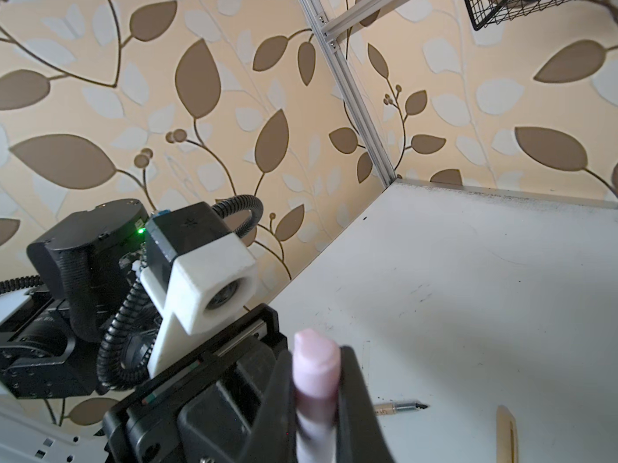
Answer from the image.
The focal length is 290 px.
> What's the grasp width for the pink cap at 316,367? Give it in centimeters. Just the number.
1.3
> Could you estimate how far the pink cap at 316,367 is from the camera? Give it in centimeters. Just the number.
7.6
